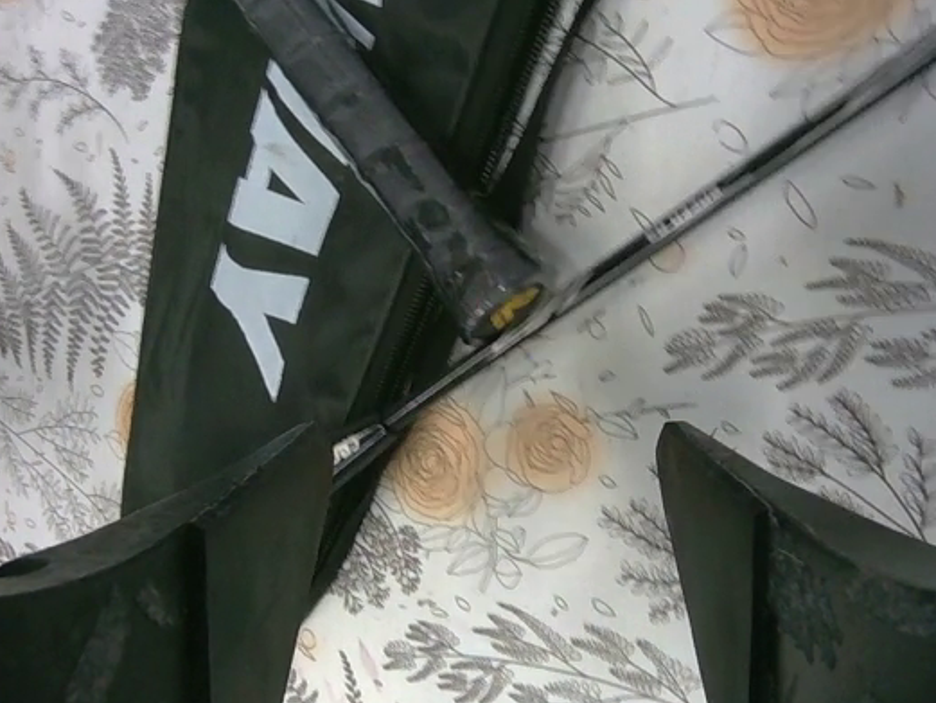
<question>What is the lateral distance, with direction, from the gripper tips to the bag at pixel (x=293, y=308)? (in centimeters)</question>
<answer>left by 7</answer>
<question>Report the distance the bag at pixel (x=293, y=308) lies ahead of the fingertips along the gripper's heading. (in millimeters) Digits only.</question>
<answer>88</answer>
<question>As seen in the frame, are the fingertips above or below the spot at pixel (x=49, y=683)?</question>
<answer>above</answer>
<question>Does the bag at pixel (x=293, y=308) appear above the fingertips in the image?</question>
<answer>yes</answer>
